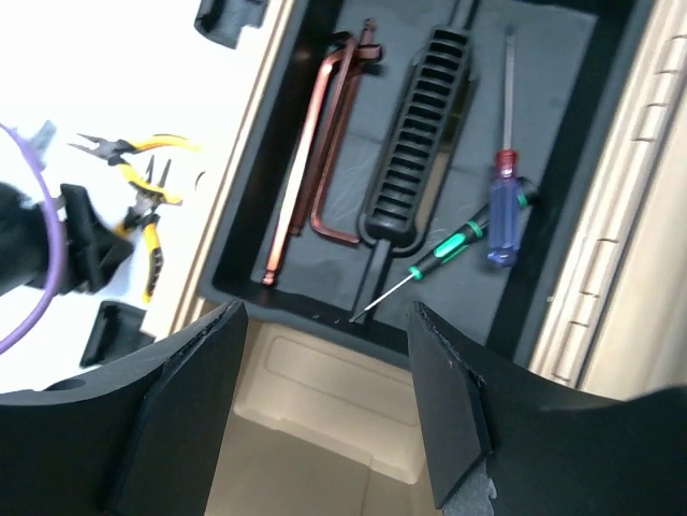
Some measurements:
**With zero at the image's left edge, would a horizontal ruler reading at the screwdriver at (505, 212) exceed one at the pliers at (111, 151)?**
yes

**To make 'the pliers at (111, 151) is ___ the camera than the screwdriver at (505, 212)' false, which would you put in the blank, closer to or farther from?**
closer to

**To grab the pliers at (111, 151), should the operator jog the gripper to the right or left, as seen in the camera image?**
left

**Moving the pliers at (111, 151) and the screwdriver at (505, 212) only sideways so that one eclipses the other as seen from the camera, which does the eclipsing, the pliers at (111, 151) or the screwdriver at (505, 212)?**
the screwdriver

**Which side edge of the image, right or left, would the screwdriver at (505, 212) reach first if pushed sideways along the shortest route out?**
right

